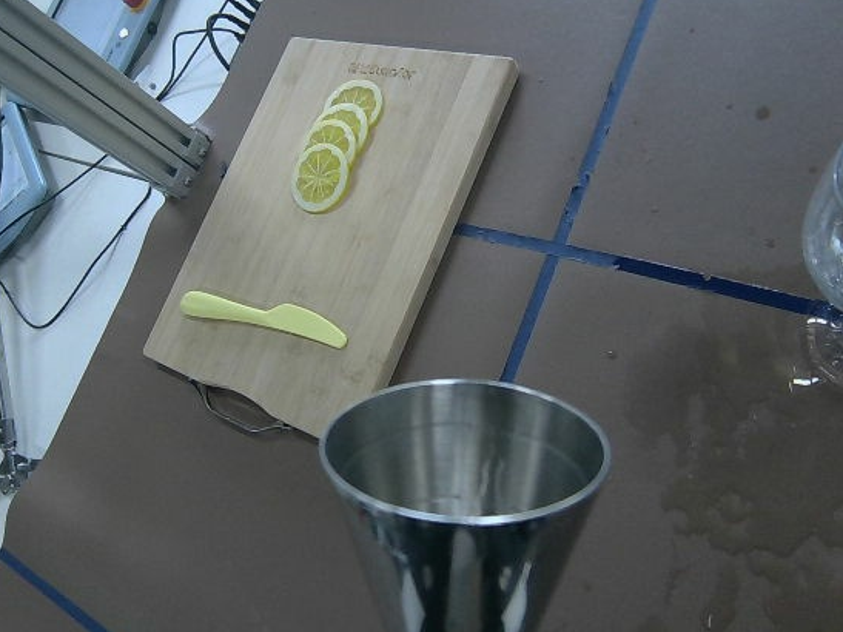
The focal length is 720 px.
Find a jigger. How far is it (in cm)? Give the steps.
Position in the image: (497, 534)
Edge pixels: (349, 524), (581, 524)
Apparent size = 581 - 349 = 232 px
Physical size ≈ 5.6 cm
Depth = focal length · physical size / apparent size = 720 · 5.6 / 232 = 17.4 cm
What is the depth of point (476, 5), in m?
0.622
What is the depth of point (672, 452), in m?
0.438
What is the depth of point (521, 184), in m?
0.545
